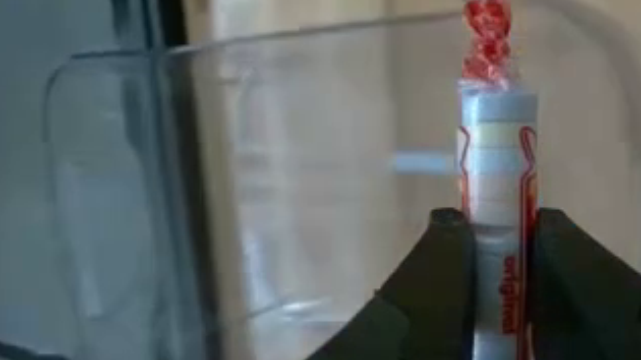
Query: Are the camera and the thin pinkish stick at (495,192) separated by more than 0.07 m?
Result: yes
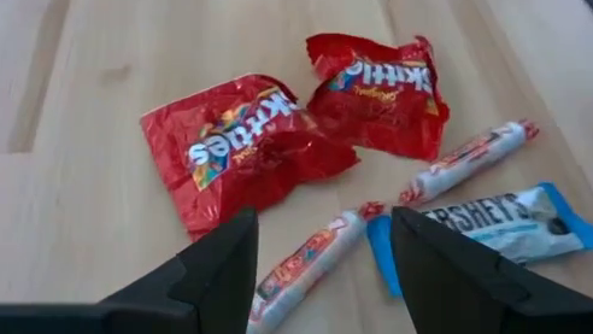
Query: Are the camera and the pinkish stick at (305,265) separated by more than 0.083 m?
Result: yes
